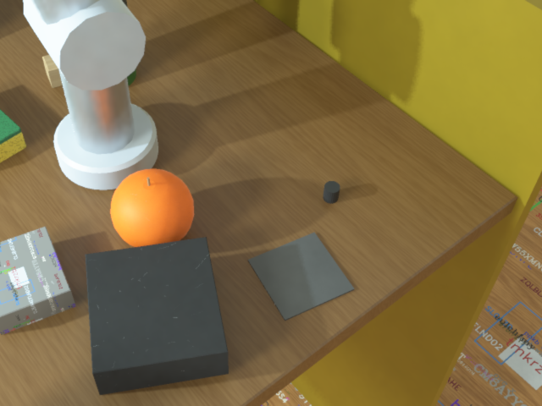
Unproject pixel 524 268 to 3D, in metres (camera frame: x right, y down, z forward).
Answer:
(0.633, 0.164, 1.901)

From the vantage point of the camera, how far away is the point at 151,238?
710 mm

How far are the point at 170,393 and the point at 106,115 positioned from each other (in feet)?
0.925

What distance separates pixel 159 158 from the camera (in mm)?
834

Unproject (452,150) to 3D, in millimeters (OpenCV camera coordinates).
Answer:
(205, -59, 856)

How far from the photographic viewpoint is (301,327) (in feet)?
2.315

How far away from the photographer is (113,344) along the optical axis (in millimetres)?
639

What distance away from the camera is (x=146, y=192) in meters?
0.706

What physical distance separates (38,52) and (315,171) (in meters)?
0.394

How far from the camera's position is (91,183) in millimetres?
792

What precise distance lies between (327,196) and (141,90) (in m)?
0.275

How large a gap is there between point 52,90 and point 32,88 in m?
0.025

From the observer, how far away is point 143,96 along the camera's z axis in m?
0.897

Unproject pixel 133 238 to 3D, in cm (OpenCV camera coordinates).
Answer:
(-13.2, 3.4, 71.4)

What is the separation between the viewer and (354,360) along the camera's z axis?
135.9 centimetres

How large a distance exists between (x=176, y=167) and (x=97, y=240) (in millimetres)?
126

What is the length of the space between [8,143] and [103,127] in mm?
129

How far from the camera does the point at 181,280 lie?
2.239 feet
